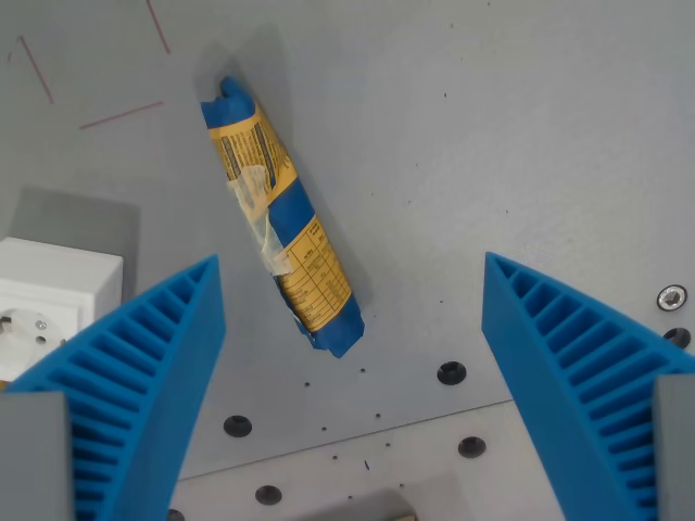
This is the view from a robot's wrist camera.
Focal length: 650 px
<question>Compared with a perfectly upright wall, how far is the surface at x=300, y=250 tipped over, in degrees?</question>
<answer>45 deg</answer>
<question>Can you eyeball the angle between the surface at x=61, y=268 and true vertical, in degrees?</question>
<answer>2 deg</answer>
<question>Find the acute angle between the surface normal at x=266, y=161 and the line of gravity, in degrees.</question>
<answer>50 deg</answer>
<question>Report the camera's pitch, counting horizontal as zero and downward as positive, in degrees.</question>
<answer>65 deg</answer>
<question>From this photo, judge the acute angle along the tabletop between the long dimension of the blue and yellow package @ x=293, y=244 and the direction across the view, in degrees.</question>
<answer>67 deg</answer>
